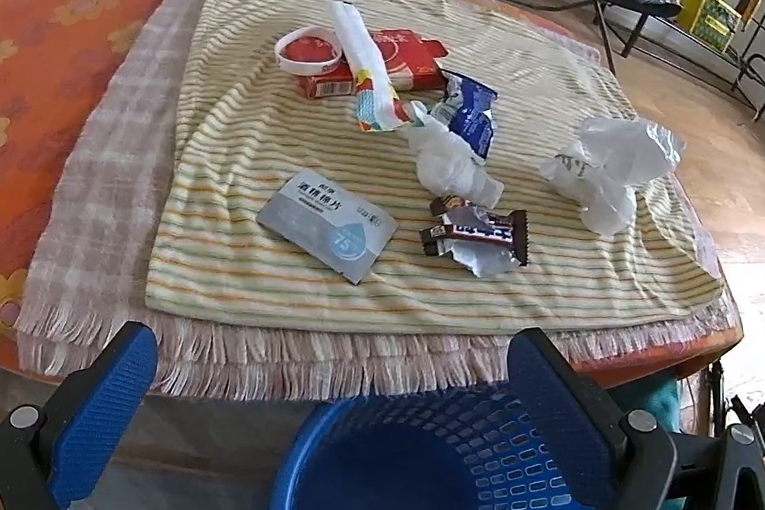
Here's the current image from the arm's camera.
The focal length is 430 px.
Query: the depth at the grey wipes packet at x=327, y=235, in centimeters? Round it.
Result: 27 centimeters
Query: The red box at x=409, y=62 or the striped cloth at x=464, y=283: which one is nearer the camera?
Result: the striped cloth
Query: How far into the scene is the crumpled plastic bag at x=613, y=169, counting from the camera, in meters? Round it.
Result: 0.28 meters
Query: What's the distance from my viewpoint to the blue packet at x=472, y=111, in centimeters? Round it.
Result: 34 centimeters
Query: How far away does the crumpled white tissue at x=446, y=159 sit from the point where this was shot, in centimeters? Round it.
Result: 29 centimeters
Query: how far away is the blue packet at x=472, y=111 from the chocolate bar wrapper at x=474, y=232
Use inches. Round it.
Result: 5 inches
